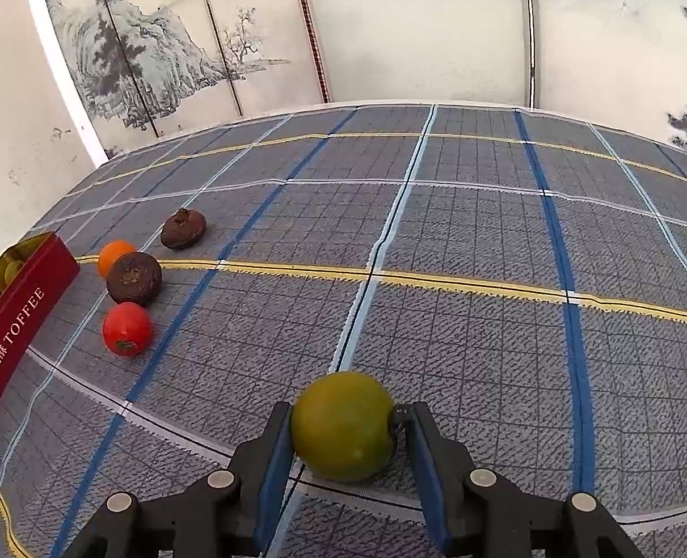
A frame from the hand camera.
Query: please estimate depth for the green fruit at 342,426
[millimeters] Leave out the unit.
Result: 97
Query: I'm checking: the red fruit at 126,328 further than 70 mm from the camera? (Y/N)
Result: Y.
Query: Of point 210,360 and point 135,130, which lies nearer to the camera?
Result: point 210,360
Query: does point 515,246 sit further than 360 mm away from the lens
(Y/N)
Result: N.
